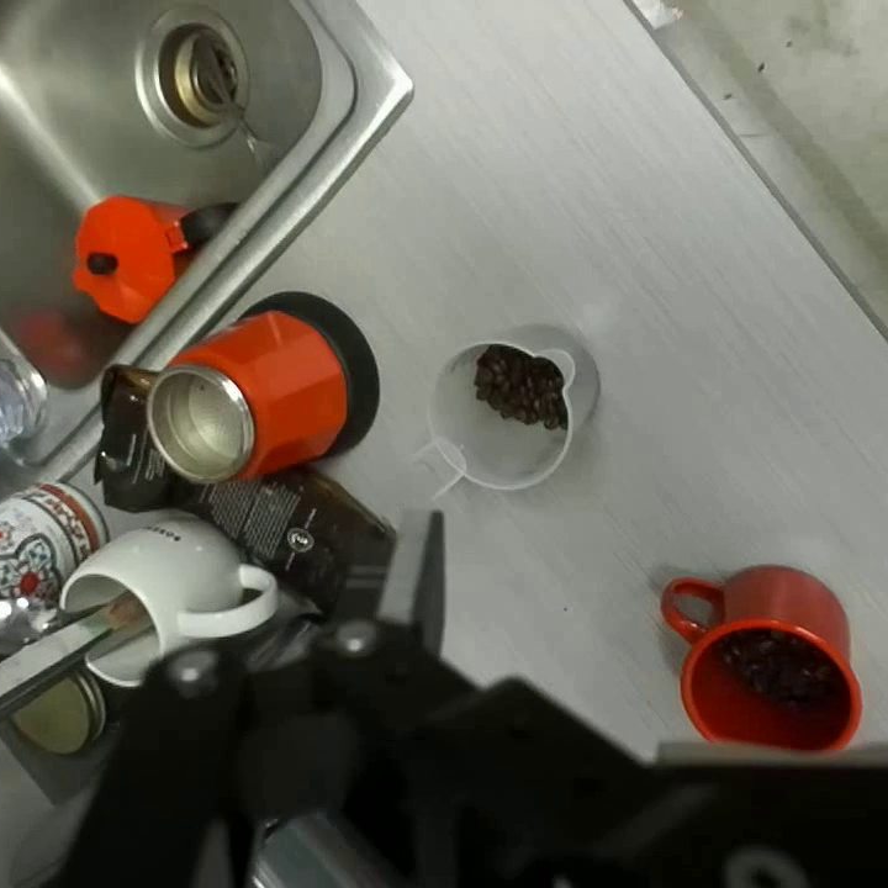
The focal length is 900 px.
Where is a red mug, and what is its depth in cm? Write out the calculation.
Location: (775, 600)
Endpoints: (681, 676), (848, 649)
Size in the image = √((848 - 681)² + (676 - 649)²) = 169 px
Physical size ≈ 9.3 cm
Distance = focal length × physical size / size in the image = 900 × 9.3 / 169 = 49.5 cm
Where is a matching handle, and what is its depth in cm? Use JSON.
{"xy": [692, 587], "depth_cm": 57.1}
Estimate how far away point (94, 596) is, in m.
0.598
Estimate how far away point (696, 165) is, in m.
0.506
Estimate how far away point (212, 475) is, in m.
0.539
